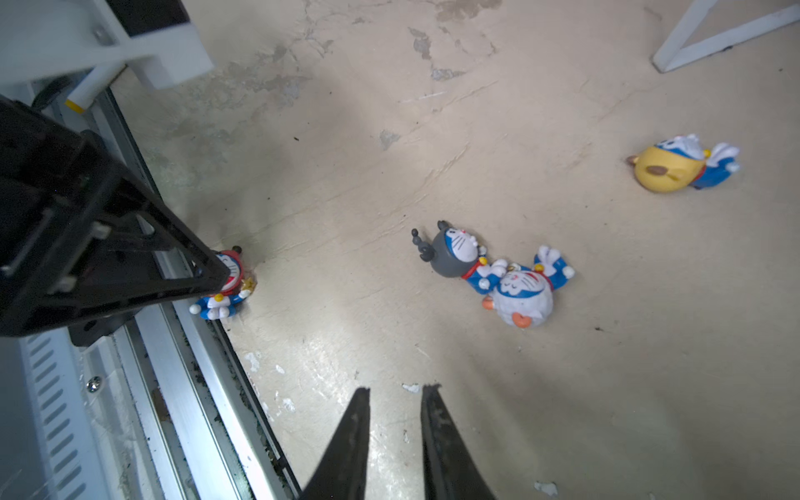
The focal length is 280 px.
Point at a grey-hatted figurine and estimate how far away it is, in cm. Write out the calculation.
Position in the image: (454, 254)
Edges: (443, 276), (469, 233)
Span in the image = √((469 − 443)² + (276 − 233)²) = 50 px
True span ≈ 2.8 cm
Depth = focal length × true span ÷ span in the image = 280 × 2.8 ÷ 50 = 15.7 cm
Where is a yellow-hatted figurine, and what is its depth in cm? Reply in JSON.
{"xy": [673, 165], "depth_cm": 15.5}
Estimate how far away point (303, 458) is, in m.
0.166
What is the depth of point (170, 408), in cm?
19.0
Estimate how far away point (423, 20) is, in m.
0.255
